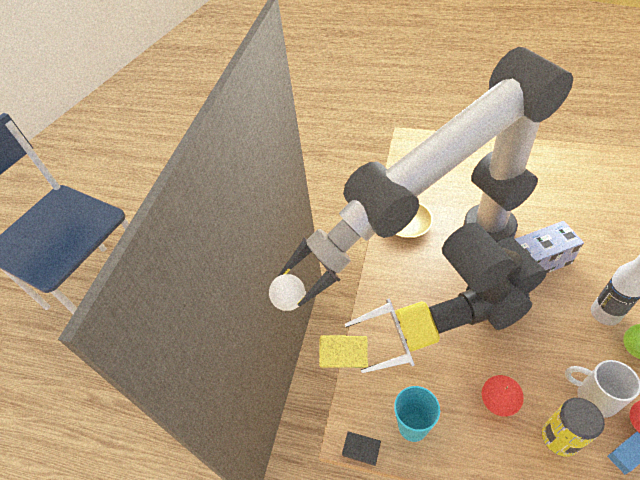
1. By what amount is the point at [249, 48] deeper than the block seen at [627, 454]?
0.272 m.
2. How far does the box seen at [552, 246] lie from the point of view of this shot?
1.030 m.
3. For the point at [275, 354] and the point at [606, 394], whose distance to the camera is larger?
The point at [275, 354].
4. Estimate the distance between the camera and the sponge seen at [343, 352].
0.867 m.
